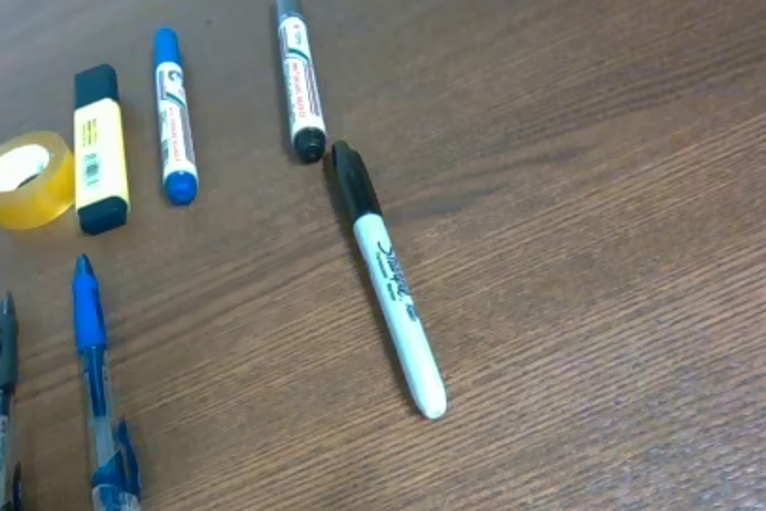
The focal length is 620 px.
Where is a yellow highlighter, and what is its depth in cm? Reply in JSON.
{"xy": [101, 186], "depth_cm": 29.2}
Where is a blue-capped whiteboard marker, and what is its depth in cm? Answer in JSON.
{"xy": [180, 175], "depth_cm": 28.4}
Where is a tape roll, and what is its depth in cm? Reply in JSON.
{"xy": [19, 184], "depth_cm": 30.9}
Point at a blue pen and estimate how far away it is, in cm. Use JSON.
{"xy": [112, 455], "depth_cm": 21.9}
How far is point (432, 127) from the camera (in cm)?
27.7
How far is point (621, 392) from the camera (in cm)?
19.3
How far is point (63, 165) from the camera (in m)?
0.306
